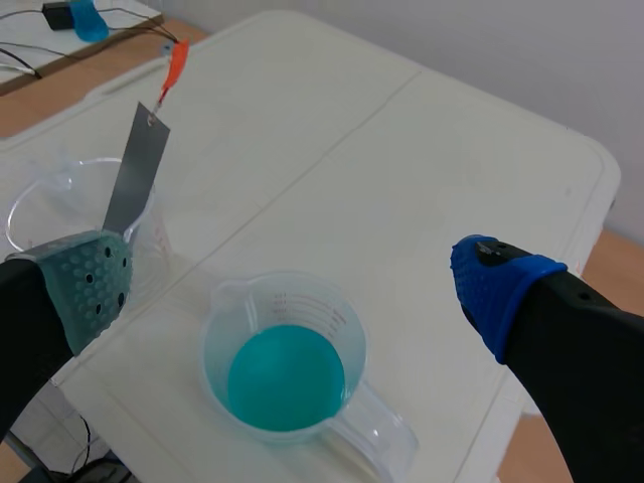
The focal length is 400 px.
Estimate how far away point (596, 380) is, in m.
0.068
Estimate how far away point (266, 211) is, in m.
0.391
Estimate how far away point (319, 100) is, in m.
0.496
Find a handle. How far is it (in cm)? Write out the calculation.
Pixel: (374, 430)
Edge pixels: (360, 451), (398, 415)
Apparent size = √((398 − 360)² + (451 − 415)²) = 52 px
Physical size ≈ 2.7 cm
Depth = focal length × physical size ÷ apparent size = 400 × 2.7 ÷ 52 = 20.8 cm
